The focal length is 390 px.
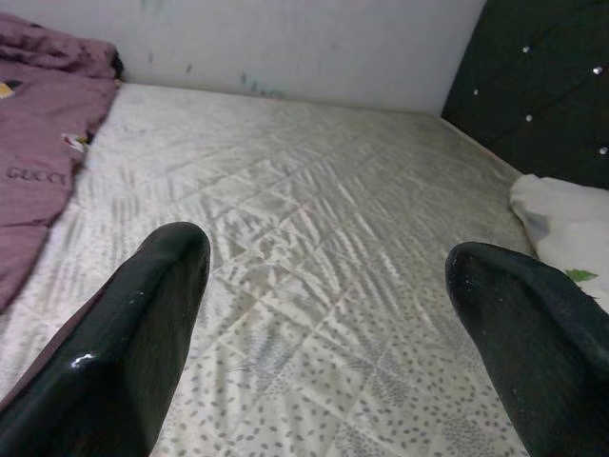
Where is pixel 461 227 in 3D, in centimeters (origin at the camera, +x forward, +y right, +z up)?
(88.7, 35.7, 0.3)

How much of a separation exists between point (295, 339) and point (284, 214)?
0.305m

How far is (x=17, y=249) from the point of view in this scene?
0.547 metres

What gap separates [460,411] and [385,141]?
0.903m

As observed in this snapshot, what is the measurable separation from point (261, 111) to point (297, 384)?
3.069 feet

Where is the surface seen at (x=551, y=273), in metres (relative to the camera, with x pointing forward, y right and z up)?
(0.074, 0.047, -0.009)

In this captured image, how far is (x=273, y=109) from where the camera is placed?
1.265m

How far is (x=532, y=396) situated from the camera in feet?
0.231

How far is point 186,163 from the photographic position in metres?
0.863

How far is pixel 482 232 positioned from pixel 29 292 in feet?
2.824

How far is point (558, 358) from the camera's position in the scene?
2.48 inches

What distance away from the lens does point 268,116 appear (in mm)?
1199

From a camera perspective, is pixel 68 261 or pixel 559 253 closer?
pixel 68 261

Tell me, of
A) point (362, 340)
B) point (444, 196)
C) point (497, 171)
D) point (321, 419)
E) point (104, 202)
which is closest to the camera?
point (321, 419)

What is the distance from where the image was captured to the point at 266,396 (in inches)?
17.93

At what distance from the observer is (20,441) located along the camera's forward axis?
49 mm

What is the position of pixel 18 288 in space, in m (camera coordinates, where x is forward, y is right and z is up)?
(0.507, -0.379, -0.079)

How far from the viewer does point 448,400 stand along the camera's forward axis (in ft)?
1.635

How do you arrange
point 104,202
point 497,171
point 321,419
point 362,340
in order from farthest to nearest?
point 497,171 → point 104,202 → point 362,340 → point 321,419

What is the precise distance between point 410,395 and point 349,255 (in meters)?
0.277

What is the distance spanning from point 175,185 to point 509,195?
890 mm

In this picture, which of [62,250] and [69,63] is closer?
[62,250]

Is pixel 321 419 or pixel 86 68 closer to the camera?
pixel 321 419
